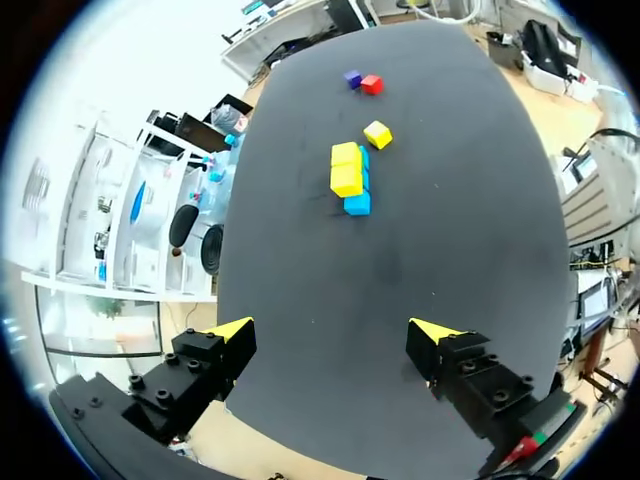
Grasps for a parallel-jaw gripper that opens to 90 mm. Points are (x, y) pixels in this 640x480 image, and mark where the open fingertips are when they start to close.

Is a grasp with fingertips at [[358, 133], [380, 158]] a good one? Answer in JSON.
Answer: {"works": false, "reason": "slips"}

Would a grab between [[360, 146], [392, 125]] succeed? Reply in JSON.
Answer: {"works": true}

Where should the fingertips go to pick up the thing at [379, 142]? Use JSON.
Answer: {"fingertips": [[367, 147], [390, 128]]}

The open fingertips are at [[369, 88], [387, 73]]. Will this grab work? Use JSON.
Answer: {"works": false, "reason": "finger_hits_object"}

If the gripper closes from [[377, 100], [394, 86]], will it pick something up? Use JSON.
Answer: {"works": false, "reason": "misses"}

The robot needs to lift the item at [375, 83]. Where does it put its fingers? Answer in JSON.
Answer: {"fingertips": [[367, 98], [389, 81]]}

